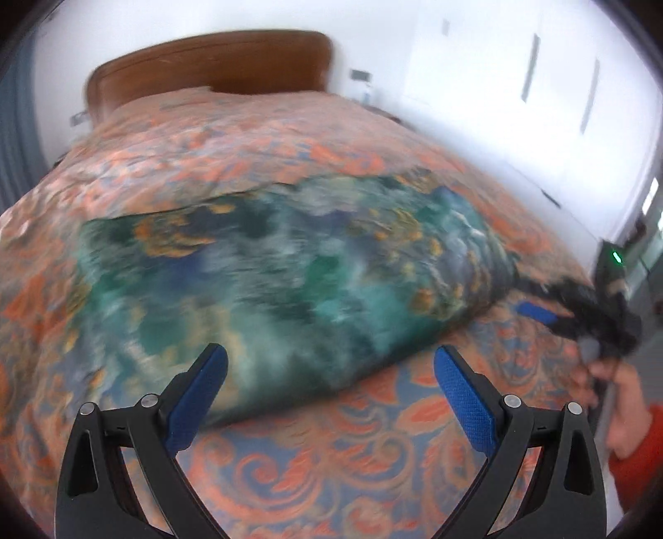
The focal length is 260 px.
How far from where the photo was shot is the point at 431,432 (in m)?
0.16

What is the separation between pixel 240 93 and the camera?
1.35 metres

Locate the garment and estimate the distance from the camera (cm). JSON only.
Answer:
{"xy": [290, 282], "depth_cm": 22.2}

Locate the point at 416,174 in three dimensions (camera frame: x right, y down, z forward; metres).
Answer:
(0.151, -0.173, 0.400)

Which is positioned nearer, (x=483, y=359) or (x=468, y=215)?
(x=483, y=359)

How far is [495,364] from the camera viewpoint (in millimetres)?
213

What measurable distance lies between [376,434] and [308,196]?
0.26 meters

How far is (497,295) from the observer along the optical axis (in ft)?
0.90

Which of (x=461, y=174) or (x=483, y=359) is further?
(x=461, y=174)

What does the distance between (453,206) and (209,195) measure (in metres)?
0.39

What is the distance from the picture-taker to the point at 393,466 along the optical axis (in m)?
0.14

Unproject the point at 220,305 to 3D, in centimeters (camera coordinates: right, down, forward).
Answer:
(-9.0, 2.6, 19.8)

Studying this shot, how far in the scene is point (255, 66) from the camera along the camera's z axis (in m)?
1.26

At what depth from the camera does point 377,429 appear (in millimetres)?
164

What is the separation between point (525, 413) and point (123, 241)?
0.34 meters

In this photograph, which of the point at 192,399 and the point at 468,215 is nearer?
the point at 192,399

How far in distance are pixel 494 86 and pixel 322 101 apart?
1191 mm

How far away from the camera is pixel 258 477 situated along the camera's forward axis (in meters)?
0.13
